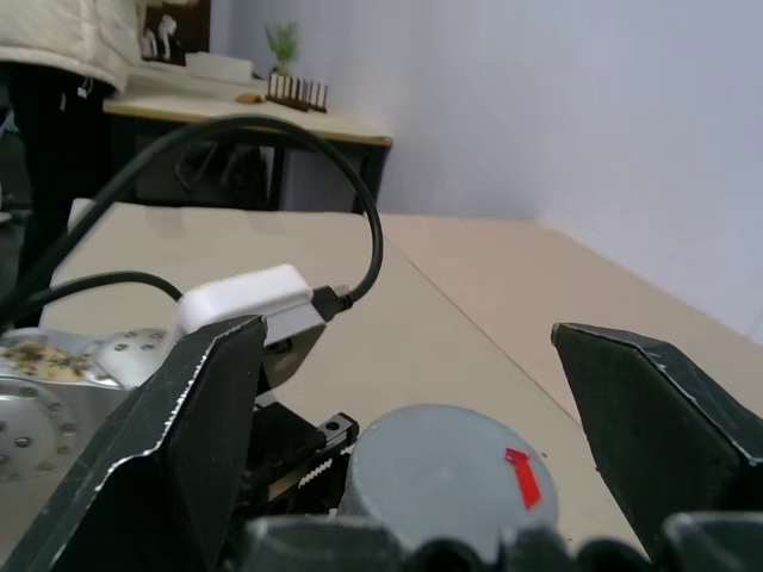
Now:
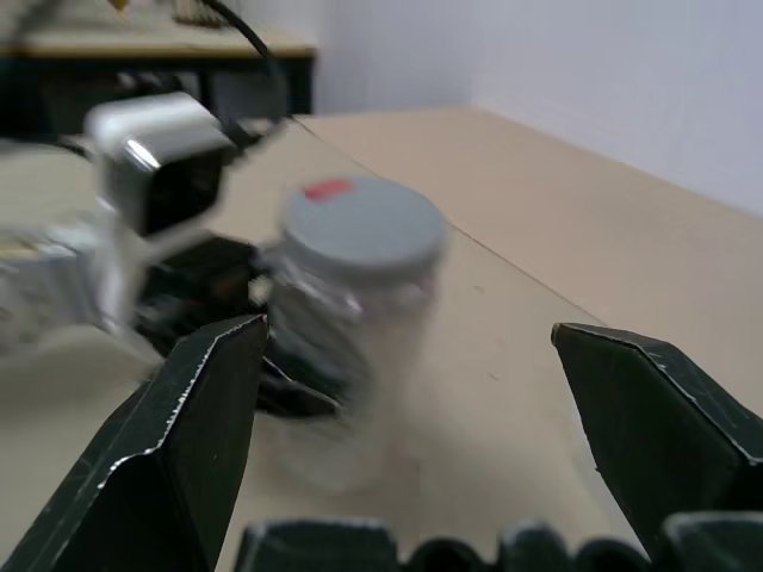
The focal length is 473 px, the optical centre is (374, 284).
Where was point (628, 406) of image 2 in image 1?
on the gripper
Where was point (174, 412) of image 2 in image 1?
on the gripper
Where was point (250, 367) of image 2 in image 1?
on the gripper
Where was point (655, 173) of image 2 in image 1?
[734, 328]
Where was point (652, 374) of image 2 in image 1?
on the gripper
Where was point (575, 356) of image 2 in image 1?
on the gripper
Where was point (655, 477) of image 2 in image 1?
on the gripper
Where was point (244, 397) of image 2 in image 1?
on the gripper
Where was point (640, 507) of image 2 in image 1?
on the gripper
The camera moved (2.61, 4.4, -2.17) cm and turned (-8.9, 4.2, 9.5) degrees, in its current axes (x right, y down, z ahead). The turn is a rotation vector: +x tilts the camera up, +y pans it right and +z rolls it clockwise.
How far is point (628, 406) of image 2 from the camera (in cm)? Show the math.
Same point in image 1: it moves with the camera, so can't triangulate
Estimated depth ≈ 7.6 cm
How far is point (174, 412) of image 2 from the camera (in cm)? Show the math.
Same point in image 1: it moves with the camera, so can't triangulate
Estimated depth ≈ 6.2 cm
